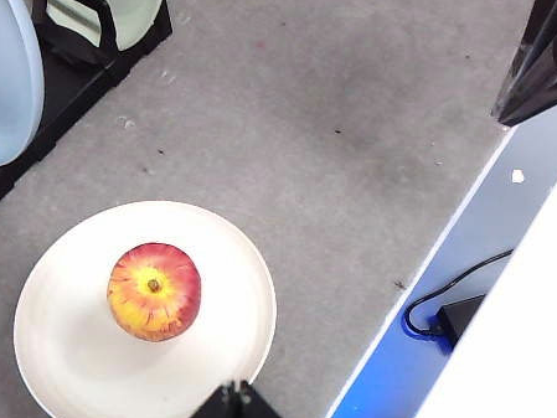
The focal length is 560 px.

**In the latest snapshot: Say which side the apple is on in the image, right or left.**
Left.

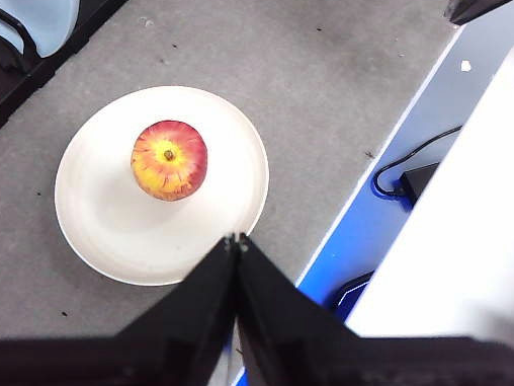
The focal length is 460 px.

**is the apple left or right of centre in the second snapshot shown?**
Left.

